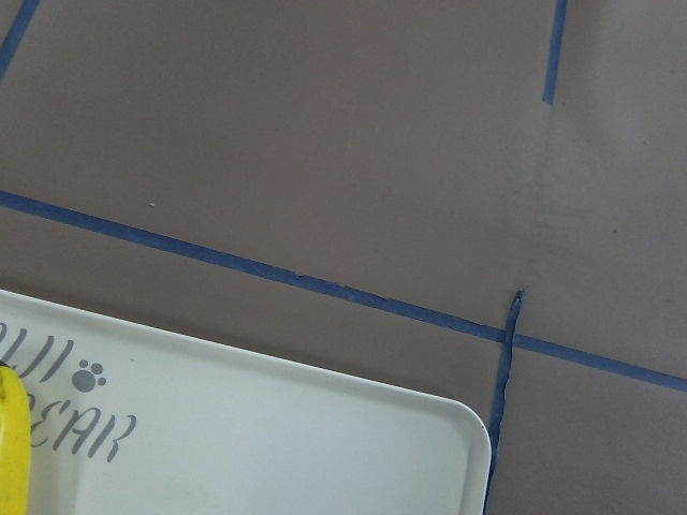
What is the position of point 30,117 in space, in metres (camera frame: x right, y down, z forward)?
(-0.213, -0.097, 0.338)

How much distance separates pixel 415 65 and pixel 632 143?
8.05 inches

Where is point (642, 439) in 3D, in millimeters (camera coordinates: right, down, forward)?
(230, 138, 382)

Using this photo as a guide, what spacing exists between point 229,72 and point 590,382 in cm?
36.2

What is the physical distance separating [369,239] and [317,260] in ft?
0.140

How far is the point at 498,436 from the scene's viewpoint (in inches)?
14.17

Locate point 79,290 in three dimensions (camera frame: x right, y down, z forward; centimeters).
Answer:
(-17.1, 1.9, 32.2)

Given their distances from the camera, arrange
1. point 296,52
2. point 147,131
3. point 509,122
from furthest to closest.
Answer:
point 509,122, point 296,52, point 147,131

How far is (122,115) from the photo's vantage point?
1.151 feet

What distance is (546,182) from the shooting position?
0.410 metres

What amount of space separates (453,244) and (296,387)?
6.25 inches

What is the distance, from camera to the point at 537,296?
388 millimetres

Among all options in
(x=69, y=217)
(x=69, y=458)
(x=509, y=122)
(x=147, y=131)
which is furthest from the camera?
(x=509, y=122)

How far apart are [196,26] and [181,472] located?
31.6 centimetres

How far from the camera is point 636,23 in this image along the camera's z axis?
0.466 m

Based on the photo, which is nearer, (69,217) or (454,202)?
(69,217)

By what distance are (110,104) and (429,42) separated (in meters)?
0.255

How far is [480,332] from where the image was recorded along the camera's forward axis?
373 millimetres

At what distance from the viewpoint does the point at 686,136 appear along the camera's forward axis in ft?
1.477

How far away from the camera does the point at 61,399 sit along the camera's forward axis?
12.04 inches

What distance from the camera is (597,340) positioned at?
391 mm

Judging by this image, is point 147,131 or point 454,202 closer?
point 147,131
